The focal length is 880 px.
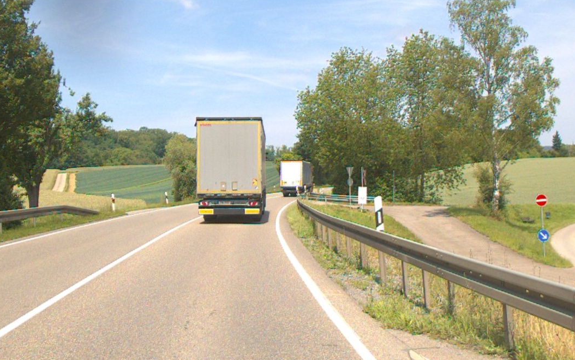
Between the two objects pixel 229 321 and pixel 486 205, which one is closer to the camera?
pixel 229 321

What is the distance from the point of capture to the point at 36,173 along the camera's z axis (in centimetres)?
6332

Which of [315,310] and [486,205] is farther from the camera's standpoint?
[486,205]

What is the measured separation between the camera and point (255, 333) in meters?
9.21

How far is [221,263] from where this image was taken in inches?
692

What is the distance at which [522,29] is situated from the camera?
209 ft

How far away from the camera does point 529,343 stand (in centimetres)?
780

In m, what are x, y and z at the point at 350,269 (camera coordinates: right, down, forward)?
(1.16, 1.56, 16.28)

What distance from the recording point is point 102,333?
8925 millimetres

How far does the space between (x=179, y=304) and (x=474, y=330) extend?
4.04 metres

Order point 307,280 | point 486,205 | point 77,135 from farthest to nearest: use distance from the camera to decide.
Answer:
point 486,205 → point 77,135 → point 307,280

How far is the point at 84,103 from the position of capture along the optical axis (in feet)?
202

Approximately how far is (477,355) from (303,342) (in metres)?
1.68

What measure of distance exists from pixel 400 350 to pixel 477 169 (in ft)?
226

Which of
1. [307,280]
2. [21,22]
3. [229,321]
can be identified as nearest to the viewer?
[229,321]

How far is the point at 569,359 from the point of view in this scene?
718 centimetres

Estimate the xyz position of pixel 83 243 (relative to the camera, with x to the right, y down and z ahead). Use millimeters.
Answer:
(-5525, 1630, 23610)

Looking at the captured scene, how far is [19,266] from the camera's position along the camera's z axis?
16645mm

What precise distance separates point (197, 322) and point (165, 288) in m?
3.46

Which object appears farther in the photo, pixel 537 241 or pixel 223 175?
pixel 537 241

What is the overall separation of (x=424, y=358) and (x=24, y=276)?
900 cm

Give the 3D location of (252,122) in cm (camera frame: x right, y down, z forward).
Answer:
(-133, -207, 3347)

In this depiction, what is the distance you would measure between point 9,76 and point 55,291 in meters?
19.4
